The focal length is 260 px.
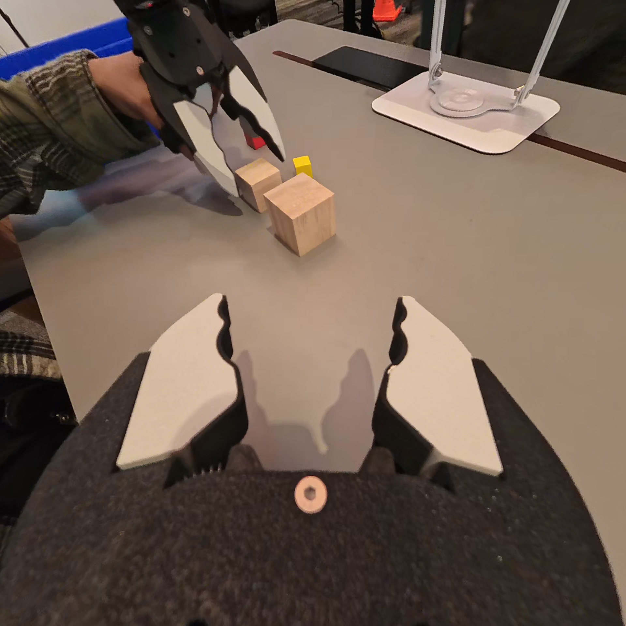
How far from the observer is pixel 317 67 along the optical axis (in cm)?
54.0

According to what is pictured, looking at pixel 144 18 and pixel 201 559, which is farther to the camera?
pixel 144 18

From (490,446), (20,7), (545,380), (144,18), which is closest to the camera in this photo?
(490,446)

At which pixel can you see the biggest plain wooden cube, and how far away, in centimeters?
(301,213), 23.9 centimeters

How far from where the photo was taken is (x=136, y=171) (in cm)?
39.8

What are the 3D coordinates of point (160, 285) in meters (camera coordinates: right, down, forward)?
(-0.163, -0.029, 0.281)

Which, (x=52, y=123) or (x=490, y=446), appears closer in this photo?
(x=490, y=446)

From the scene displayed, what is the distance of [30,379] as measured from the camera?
0.312 metres

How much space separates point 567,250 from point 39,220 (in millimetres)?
631

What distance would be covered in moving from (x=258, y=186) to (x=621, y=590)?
40.1 cm

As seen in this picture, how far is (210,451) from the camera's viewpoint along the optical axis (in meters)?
0.065

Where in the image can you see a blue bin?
(66, 48)

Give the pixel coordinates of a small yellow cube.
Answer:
(302,166)

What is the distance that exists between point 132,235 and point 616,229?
526 mm

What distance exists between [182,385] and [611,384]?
280mm

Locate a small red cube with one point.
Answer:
(255, 141)

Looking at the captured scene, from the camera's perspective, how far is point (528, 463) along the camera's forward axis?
59 millimetres

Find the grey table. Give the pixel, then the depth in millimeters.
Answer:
(440, 271), 255 millimeters

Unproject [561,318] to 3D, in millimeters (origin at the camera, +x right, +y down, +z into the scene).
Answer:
(207, 4, 219)

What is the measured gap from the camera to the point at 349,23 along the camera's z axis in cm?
201.6

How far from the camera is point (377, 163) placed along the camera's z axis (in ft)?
1.147

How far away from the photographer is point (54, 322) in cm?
27.0

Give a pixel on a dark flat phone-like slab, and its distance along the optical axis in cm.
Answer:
(365,66), 50.3 cm
